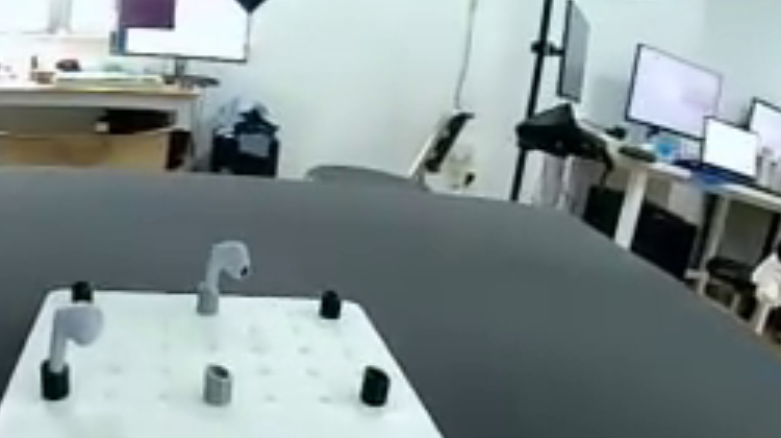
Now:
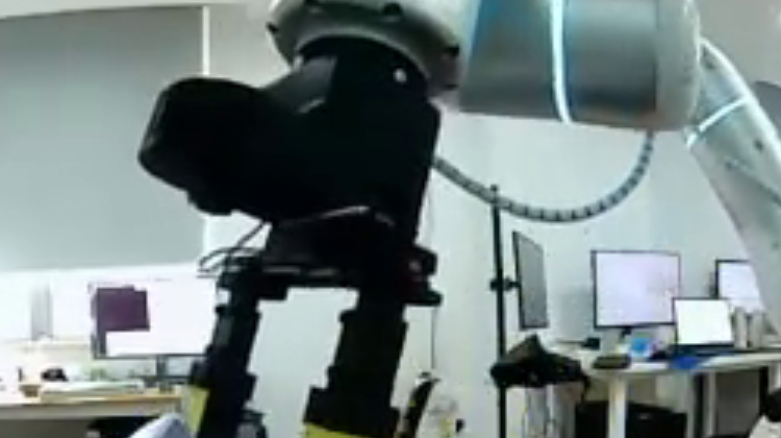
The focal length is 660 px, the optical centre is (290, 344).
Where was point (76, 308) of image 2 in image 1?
[99, 3]
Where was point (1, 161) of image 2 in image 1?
out of view
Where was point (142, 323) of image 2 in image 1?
[166, 22]
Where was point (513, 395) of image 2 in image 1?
[533, 159]
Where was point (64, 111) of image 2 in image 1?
out of view
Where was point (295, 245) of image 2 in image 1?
moved
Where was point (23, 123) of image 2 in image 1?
out of view
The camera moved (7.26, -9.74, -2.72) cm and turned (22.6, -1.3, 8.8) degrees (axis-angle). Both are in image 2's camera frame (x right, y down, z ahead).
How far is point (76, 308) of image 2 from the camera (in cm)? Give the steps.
Same point in image 1: (99, 3)
Lens distortion: too large to triangulate
Depth ≈ 278.1 cm
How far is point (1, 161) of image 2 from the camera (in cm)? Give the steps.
Same point in image 1: out of view, so can't triangulate
Depth ≈ 271.4 cm
